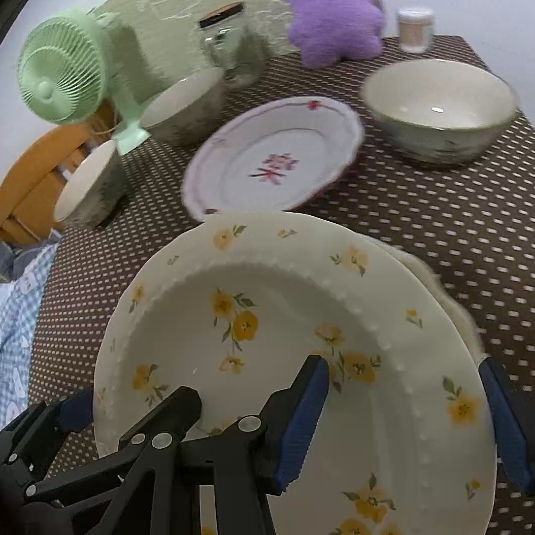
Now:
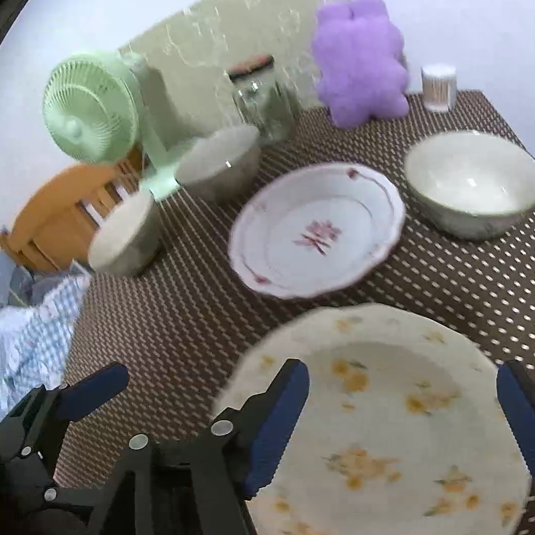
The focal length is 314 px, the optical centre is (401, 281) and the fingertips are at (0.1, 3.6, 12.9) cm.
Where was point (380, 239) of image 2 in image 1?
[334, 163]
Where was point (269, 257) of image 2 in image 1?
[224, 191]
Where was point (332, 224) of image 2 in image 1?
[289, 155]
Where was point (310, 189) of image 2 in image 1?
[271, 123]
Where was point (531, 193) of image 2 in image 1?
[502, 114]
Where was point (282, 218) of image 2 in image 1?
[241, 153]
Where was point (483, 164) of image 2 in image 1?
[452, 90]
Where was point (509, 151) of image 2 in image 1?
[480, 76]
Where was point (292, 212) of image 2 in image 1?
[251, 147]
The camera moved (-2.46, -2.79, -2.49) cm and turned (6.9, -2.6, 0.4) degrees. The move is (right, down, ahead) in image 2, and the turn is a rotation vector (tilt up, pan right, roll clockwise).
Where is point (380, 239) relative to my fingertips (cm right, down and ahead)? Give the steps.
Match in image 1: (334, 163)
Lens distortion: too large to triangulate
Estimated depth ≈ 27.0 cm
Right of the camera = (x - centre x) × depth / focal length = (380 - 401) × 27.0 / 314 = -1.8 cm
Down from the camera = (y - centre y) × depth / focal length = (239 - 281) × 27.0 / 314 = -3.6 cm
Offset = (right, down, depth) - fingertips = (-1.8, -3.6, 27.0) - (0.1, 3.6, 12.9) = (-1.9, -7.2, 14.1) cm
Would the fingertips close on that exact spot? no
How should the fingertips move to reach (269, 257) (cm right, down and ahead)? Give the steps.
Match in image 1: (224, 191)
Lens distortion: too large to triangulate
Estimated depth ≈ 29.2 cm
Right of the camera ≈ -13.2 cm
Down from the camera ≈ -2.4 cm
Offset = (right, down, depth) - fingertips = (-13.2, -2.4, 29.2) - (0.1, 3.6, 12.9) = (-13.3, -6.0, 16.3) cm
Would the fingertips close on that exact spot? no
